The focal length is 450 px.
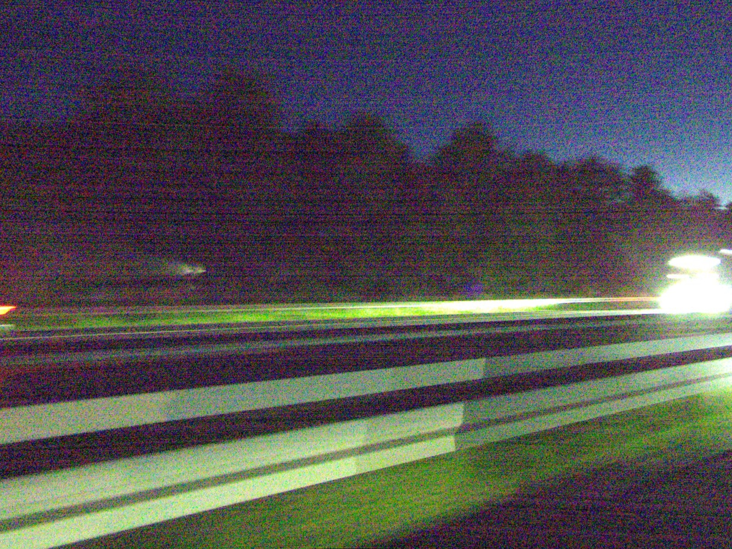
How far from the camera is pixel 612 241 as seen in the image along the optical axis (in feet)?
148

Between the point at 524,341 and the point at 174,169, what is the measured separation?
2478cm

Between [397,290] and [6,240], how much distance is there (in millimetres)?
21843

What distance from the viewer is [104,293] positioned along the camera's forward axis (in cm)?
2165

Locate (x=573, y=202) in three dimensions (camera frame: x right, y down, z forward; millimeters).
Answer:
(19345, -6475, 42469)

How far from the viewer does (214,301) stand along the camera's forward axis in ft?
76.7

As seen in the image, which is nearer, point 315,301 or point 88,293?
point 88,293

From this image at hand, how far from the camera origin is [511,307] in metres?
31.2

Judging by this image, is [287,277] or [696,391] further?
[287,277]

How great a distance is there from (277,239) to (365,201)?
6511mm

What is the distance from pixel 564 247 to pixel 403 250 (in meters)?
17.9

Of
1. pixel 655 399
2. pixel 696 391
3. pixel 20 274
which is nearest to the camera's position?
pixel 655 399

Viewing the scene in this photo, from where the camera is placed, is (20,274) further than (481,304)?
No

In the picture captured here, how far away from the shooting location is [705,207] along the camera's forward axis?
5827cm

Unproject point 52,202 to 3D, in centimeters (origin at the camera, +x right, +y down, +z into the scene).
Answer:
(-1597, -350, 2275)

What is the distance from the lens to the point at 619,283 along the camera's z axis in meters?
45.4

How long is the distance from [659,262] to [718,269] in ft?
61.8

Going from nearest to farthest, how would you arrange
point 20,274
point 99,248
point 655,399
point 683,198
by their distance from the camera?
point 655,399
point 20,274
point 99,248
point 683,198

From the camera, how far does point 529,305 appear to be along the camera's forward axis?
32207 mm

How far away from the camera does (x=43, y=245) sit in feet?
69.2

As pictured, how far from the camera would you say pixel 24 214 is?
831 inches

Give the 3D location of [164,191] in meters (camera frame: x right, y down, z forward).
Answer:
(-11.19, -4.42, 24.91)

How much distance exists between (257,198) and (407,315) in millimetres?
10775
